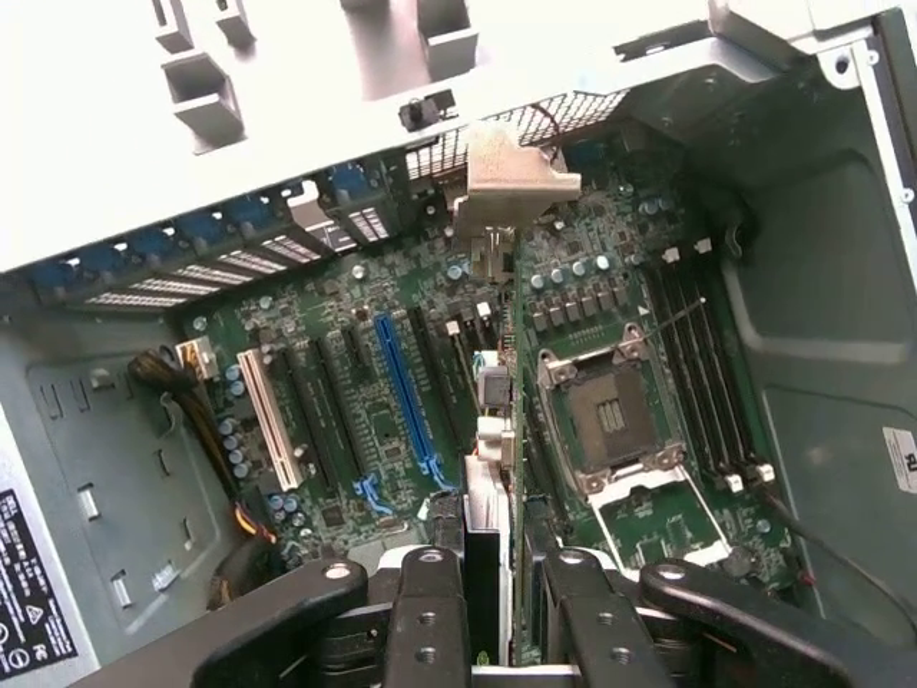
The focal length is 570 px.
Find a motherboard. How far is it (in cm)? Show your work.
Pixel: (351, 359)
Edges: (236, 477), (739, 351)
Size in pixels = sqrt((739 - 236)^2 + (477 - 351)^2) = 519 px
True size ≈ 31.7 cm
Distance = focal length * true size / size in pixels = 570 * 31.7 / 519 = 34.8 cm
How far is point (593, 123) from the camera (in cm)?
30.5
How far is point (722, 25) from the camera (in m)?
0.203
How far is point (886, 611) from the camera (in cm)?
29.0
